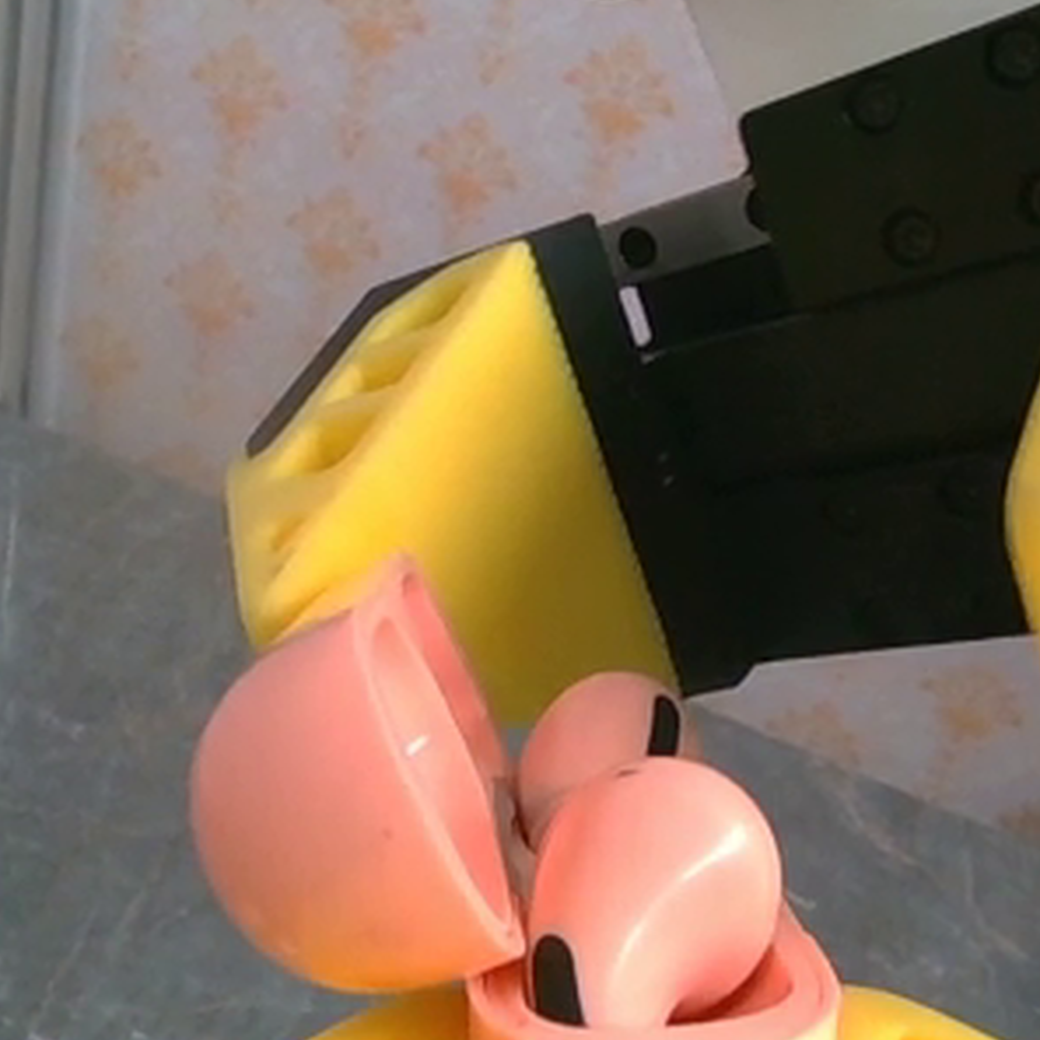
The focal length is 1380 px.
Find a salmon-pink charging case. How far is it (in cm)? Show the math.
Location: (348, 779)
Endpoints: (283, 638), (429, 987)
Span in pixels = √((429 − 283)² + (987 − 638)²) = 378 px
Physical span ≈ 2.0 cm
Depth = focal length × physical span / span in pixels = 1380 × 2.0 / 378 = 7.3 cm
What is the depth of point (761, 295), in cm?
17.7
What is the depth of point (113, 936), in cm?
49.9
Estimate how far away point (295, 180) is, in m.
0.771
